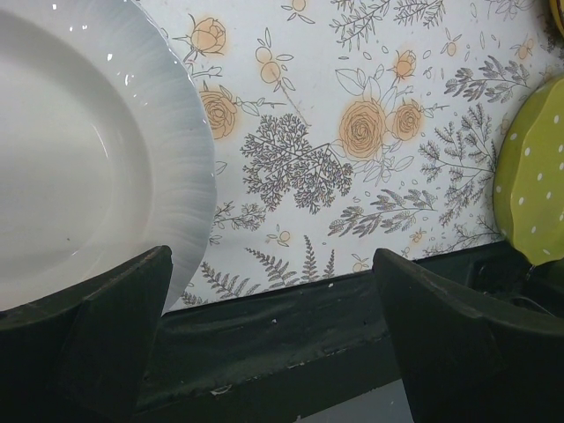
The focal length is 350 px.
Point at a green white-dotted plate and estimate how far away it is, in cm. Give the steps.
Position in the image: (530, 174)
Edges: (528, 99), (528, 260)
Size in the image = 260 − 99 = 161 px
True size ≈ 15.7 cm
Depth = focal length × true size ÷ size in the image = 350 × 15.7 ÷ 161 = 34.1 cm
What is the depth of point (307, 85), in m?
0.211
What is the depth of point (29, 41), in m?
0.129
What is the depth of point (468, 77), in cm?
27.0
